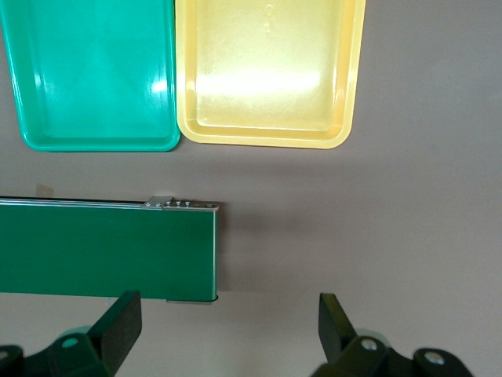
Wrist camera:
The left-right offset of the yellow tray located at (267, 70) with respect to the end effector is 3.7 centimeters to the right.
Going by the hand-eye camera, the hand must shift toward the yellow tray up.
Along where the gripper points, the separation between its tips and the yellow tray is 32.8 centimeters.
